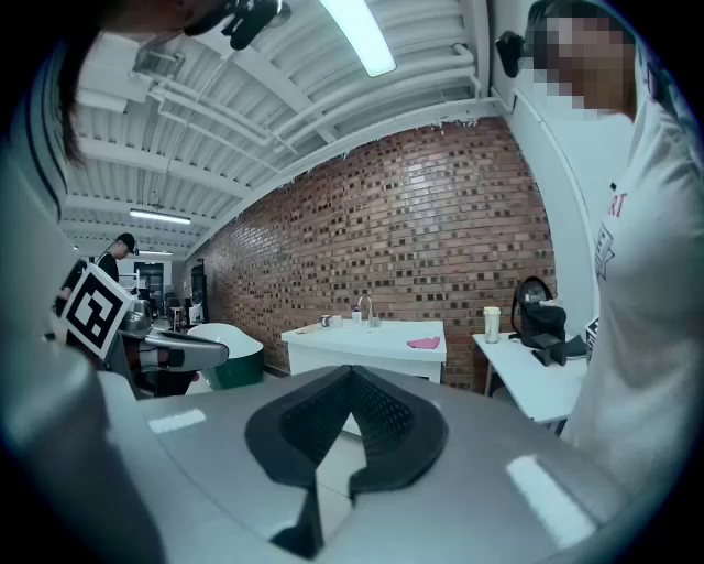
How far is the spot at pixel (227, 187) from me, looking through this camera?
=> About 208.8 centimetres.
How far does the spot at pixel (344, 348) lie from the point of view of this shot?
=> About 84.9 centimetres.
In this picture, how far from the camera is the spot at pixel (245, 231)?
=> About 227.3 centimetres.
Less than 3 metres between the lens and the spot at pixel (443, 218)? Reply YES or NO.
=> YES.
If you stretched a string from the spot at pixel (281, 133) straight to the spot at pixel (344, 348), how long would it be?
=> About 217.9 centimetres.
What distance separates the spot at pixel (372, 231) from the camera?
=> About 132.8 centimetres.
